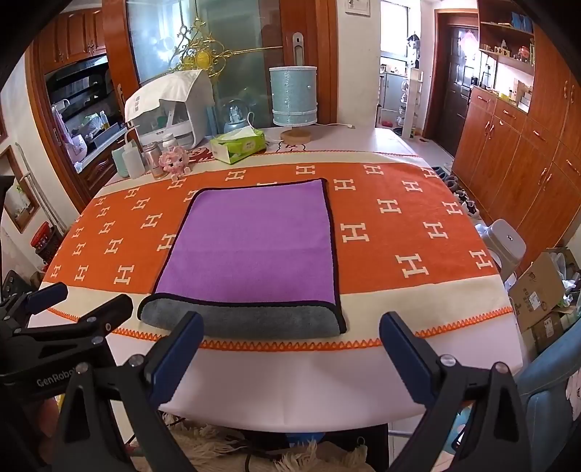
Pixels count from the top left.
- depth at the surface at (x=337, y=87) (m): 0.644
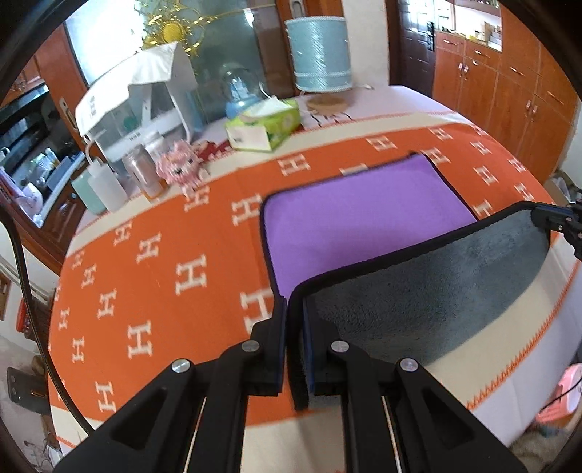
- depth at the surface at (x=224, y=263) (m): 0.269
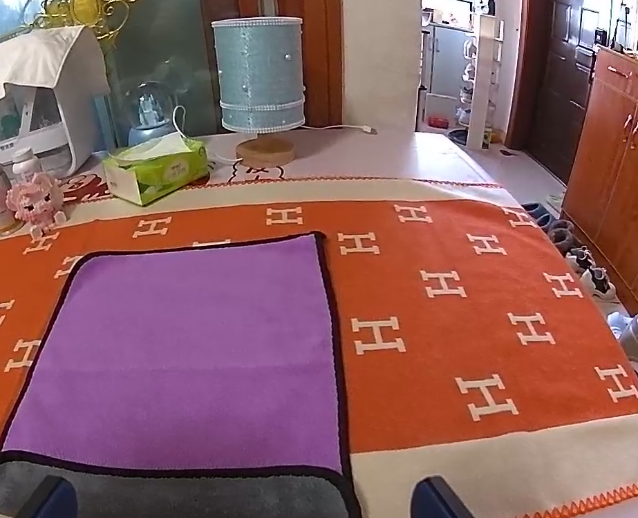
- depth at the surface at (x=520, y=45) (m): 2.672
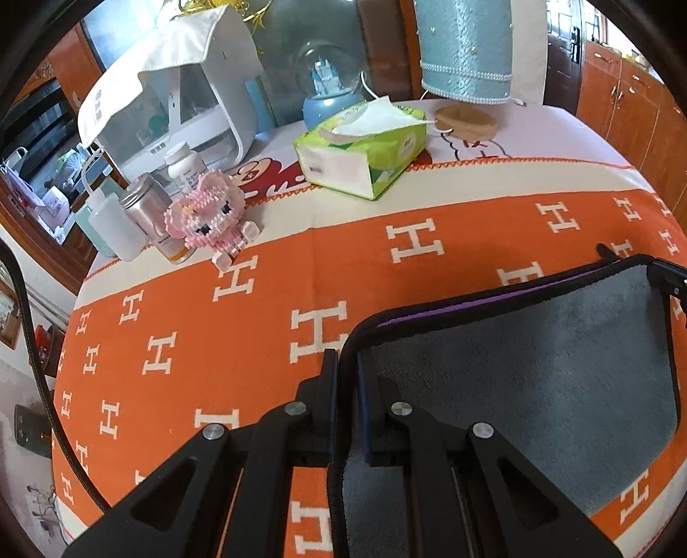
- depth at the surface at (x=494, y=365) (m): 0.145
